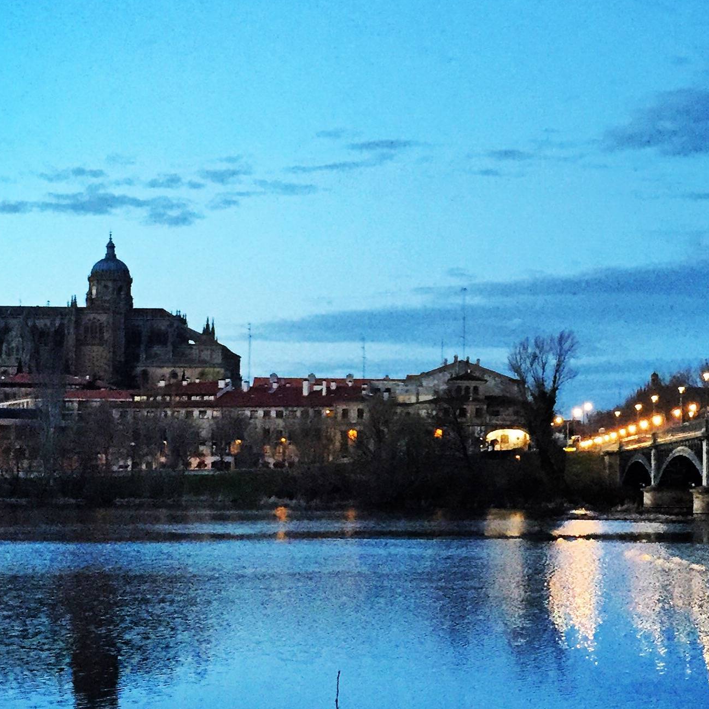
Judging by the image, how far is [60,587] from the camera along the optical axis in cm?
3611

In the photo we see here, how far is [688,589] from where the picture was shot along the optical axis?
3654 cm

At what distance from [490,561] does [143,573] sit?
1284 centimetres

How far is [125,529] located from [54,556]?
22623mm

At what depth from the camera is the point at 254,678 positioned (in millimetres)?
20831

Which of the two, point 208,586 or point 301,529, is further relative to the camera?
point 301,529

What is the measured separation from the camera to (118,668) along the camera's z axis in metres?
21.7

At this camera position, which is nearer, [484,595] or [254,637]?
[254,637]

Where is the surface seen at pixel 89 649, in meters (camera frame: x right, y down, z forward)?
(-4.36, 4.89, 23.78)

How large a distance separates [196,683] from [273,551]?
3316 cm

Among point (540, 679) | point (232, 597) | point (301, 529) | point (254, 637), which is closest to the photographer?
point (540, 679)

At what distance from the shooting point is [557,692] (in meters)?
19.6

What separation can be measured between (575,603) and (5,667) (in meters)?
15.1

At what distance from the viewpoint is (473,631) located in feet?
87.3

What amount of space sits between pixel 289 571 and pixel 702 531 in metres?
34.2

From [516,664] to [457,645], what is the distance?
90.6 inches

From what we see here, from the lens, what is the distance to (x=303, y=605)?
3193cm

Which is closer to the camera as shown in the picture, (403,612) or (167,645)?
(167,645)

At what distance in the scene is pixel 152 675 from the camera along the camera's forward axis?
2093cm

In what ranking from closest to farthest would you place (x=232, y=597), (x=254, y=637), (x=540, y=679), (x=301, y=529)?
(x=540, y=679) → (x=254, y=637) → (x=232, y=597) → (x=301, y=529)

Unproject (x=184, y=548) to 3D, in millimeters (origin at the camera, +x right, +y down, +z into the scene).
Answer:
(-6405, 7361, 54216)

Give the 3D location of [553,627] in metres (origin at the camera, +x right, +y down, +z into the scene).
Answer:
(3.91, 5.37, 27.68)

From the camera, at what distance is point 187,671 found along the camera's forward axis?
70.3ft
